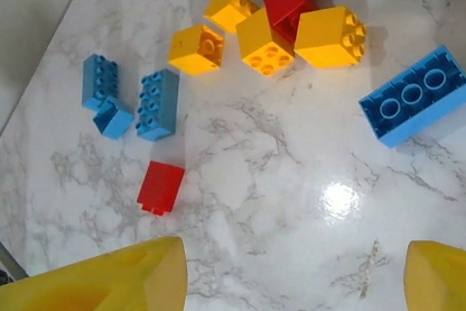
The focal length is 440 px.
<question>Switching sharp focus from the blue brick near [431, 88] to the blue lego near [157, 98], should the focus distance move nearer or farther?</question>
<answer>farther</answer>
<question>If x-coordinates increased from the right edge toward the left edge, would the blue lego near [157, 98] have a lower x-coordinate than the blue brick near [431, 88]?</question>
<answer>no</answer>
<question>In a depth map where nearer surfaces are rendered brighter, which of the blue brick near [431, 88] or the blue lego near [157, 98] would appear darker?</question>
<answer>the blue lego</answer>
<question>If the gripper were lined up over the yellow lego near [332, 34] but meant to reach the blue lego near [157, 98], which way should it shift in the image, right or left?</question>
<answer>left</answer>
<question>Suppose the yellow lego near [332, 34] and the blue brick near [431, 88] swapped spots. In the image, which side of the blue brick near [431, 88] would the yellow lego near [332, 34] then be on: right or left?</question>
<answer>right</answer>
